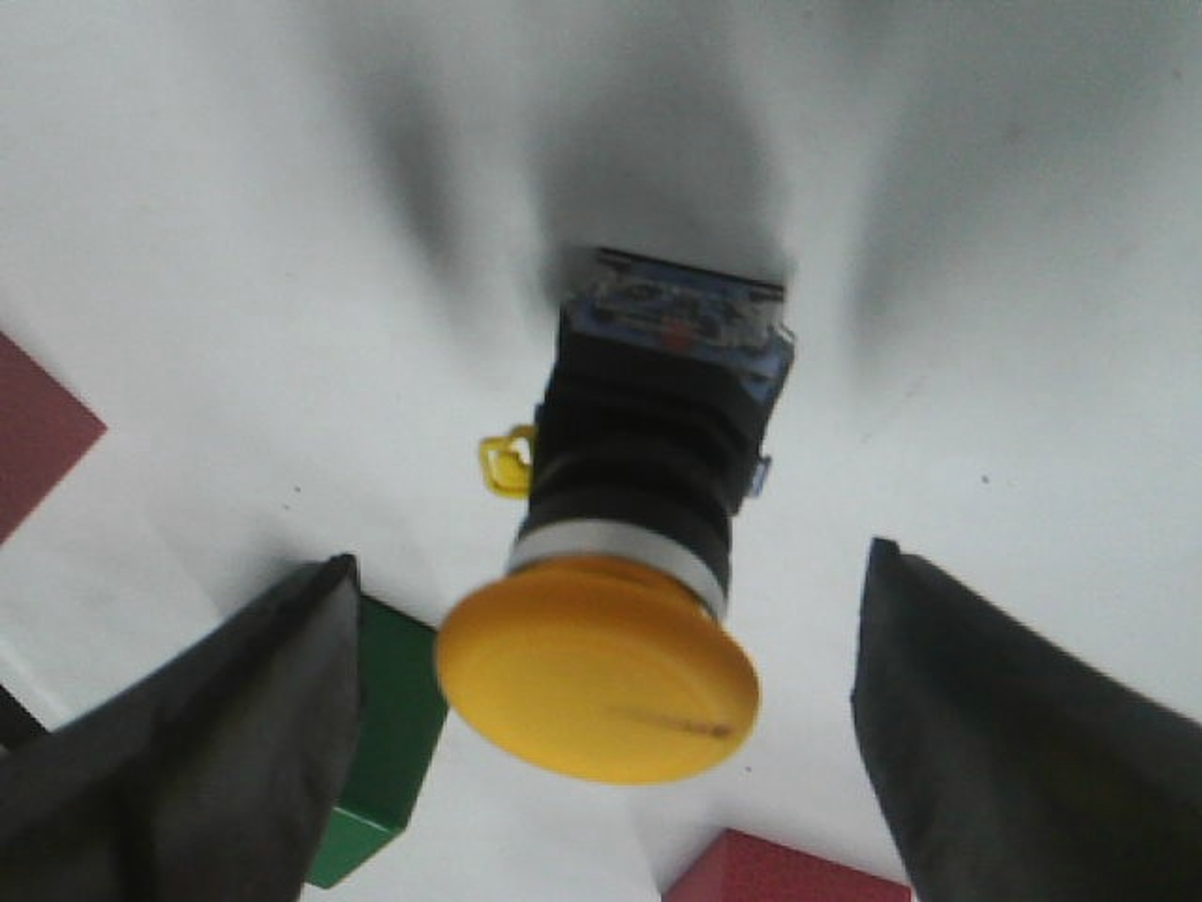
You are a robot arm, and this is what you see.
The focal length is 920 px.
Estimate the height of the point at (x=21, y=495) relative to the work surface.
2.2 centimeters
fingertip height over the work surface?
5.8 centimeters
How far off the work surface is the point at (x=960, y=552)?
0.0 centimeters
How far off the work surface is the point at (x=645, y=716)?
7.1 centimeters
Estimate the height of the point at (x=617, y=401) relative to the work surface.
3.2 centimeters
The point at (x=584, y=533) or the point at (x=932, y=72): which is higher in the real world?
the point at (x=584, y=533)
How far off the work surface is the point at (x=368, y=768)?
3.3 centimeters
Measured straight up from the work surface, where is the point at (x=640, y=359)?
2.6 centimeters
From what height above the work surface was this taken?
12.2 centimeters
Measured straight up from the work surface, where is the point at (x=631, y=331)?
2.1 centimeters
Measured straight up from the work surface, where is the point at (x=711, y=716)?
7.1 centimeters
